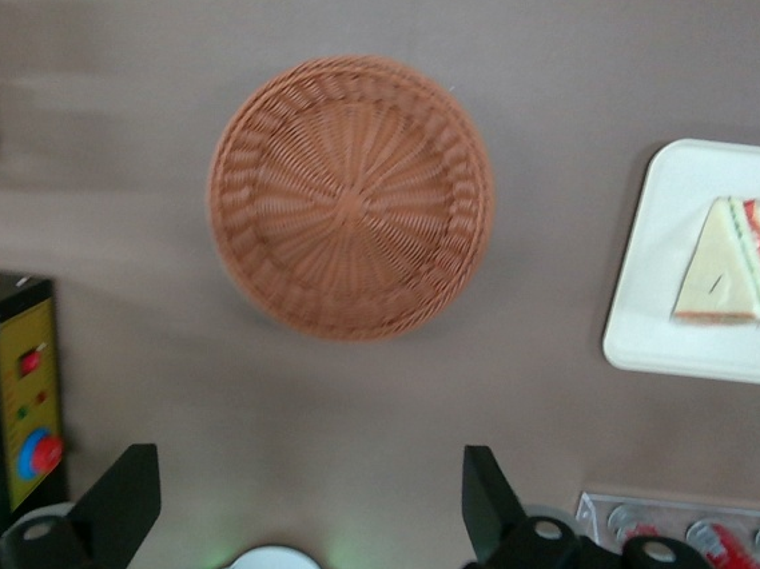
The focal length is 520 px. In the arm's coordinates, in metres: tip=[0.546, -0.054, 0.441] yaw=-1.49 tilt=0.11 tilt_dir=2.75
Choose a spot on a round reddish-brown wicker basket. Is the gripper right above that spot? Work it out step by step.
Round reddish-brown wicker basket: pixel (351, 186)
Spot straight below the gripper: (359, 232)
Offset right in the image: about -0.008 m
Offset up in the image: about 0.051 m
Image right, in the arm's axes = (cos(yaw), sin(yaw)) = (cos(-1.49), sin(-1.49)) = (0.081, -0.997)
Image up, in the arm's axes = (-sin(yaw), cos(yaw)) = (0.997, 0.081)
Move = offset right * image right + offset up * image up = -0.008 * (0.081, -0.997) + 0.051 * (0.997, 0.081) = (0.050, 0.012) m
Target = tip + move = (0.546, -0.054) + (0.050, 0.012) = (0.596, -0.042) m
Length of the move = sqrt(0.050^2 + 0.012^2) = 0.051 m
Lined up (within 0.02 m)? 0.051 >= 0.02, so no
